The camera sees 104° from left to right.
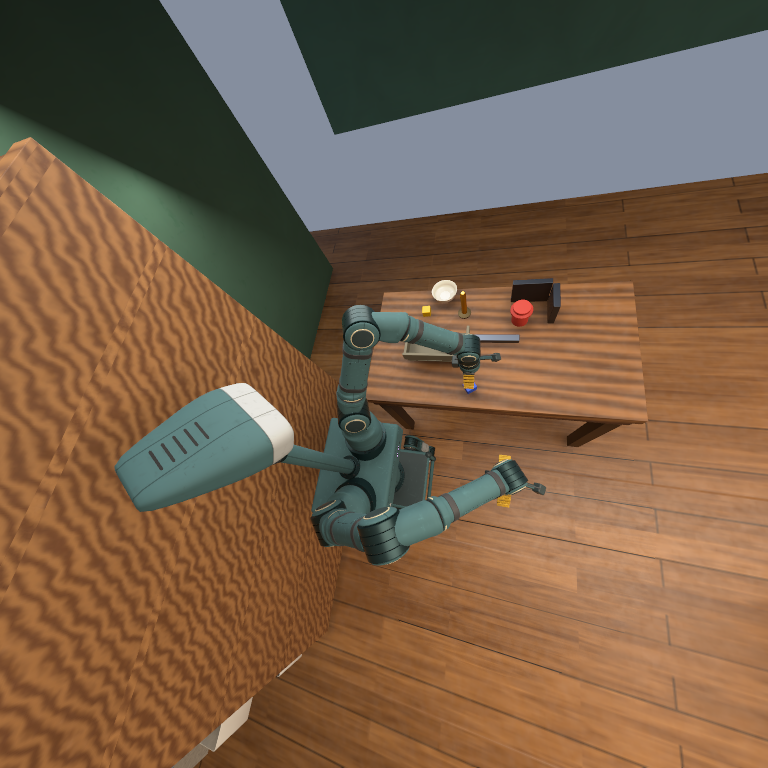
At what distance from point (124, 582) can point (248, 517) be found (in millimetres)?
419

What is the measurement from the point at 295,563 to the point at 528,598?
1248mm

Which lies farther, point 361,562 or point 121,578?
point 361,562

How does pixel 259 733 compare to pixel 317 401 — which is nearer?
pixel 317 401

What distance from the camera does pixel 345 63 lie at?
296.6 cm

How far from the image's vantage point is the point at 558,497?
1.727 meters

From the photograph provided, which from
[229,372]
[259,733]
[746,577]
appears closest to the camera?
[229,372]

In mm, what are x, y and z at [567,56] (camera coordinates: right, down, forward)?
(1633, -2915, 2676)

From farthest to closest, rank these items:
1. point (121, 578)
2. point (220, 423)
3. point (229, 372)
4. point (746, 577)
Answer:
point (746, 577) > point (229, 372) > point (121, 578) > point (220, 423)

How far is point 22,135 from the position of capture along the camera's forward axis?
3.165 feet

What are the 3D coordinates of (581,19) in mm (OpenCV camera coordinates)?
(1618, -2986, 2463)

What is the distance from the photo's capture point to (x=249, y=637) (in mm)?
1200

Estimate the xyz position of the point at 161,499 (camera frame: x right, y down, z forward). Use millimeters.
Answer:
(-354, 184, 478)

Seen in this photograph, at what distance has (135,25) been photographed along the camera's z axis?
124.0 cm

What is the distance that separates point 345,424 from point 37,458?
69.7cm

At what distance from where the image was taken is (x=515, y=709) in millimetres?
1484

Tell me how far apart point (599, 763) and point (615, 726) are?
167mm

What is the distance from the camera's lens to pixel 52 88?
3.356ft

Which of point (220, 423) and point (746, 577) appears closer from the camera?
point (220, 423)

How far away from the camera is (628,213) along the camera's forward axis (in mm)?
2186

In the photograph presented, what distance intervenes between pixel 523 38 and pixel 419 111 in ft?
3.428

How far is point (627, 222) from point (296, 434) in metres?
2.686

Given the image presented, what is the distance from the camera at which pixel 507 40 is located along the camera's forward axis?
8.667ft
